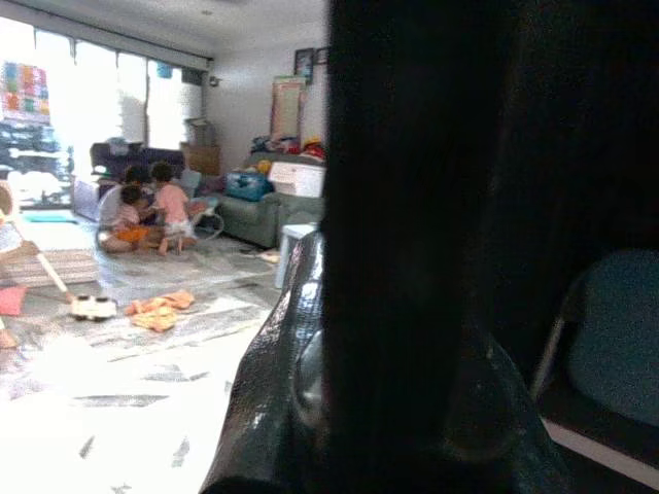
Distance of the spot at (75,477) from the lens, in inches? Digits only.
42.7
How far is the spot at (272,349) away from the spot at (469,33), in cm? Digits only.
4.9
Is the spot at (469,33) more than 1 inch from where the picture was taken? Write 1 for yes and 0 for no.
1
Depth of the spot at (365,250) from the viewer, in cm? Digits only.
6.1
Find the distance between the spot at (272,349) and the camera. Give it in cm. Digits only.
6.4
